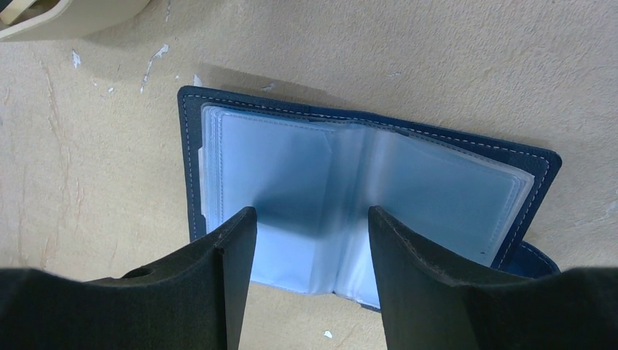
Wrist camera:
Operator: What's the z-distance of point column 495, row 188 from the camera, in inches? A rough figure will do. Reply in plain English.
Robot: Looking through the camera, point column 495, row 188 is about 5 in away.
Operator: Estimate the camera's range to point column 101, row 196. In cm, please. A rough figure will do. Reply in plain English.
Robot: Point column 101, row 196 is at a depth of 20 cm.
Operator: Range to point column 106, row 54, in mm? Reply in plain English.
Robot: In this image, the depth of point column 106, row 54 is roughly 157 mm.
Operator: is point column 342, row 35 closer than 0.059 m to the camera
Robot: Nope
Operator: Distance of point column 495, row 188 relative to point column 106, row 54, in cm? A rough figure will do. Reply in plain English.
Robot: A straight line from point column 106, row 54 to point column 495, row 188 would be 19 cm long.
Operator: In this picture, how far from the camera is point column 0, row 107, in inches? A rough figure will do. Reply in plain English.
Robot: The camera is separated from point column 0, row 107 by 8 in.
